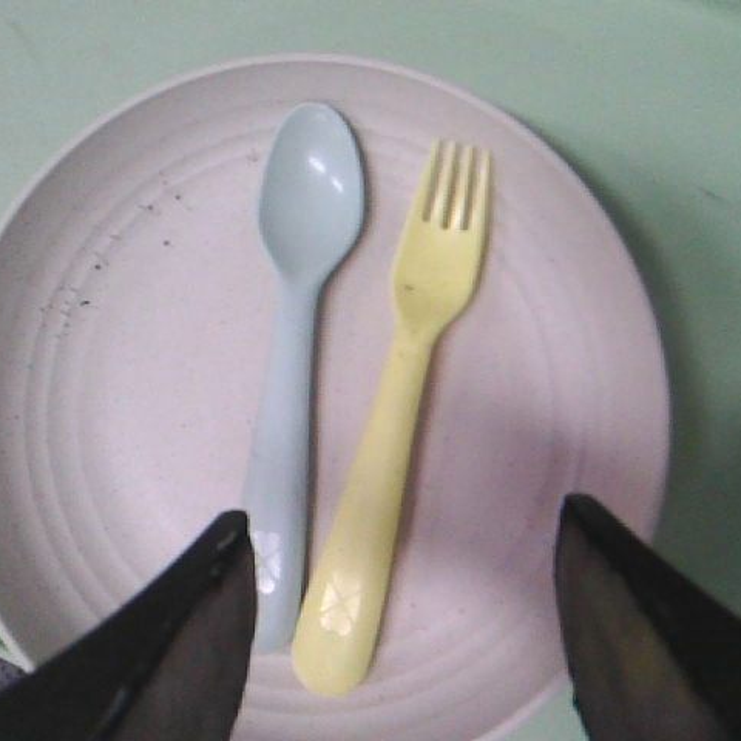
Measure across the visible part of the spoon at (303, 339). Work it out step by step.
Real size ~ 15.6 cm
Endpoints: (286, 644), (317, 103)
Apparent size = sqrt((317 - 286)**2 + (644 - 103)**2) = 542 px
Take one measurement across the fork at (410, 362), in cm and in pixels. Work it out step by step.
Real size ~ 15.9 cm
Endpoints: (323, 691), (469, 146)
Apparent size = sqrt((469 - 323)**2 + (691 - 146)**2) = 564 px
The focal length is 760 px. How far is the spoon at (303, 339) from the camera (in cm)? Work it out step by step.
Distance = focal length * real size / apparent size = 760 * 15.6 / 542 = 21.9 cm
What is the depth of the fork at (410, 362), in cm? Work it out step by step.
Distance = focal length * real size / apparent size = 760 * 15.9 / 564 = 21.4 cm
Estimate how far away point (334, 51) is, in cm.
24.5
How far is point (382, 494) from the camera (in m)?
0.22
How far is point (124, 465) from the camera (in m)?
0.23
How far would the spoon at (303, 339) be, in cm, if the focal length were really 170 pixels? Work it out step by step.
Distance = focal length * real size / apparent size = 170 * 15.6 / 542 = 4.9 cm
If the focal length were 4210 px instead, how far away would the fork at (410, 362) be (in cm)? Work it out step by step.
Distance = focal length * real size / apparent size = 4210 * 15.9 / 564 = 118.7 cm
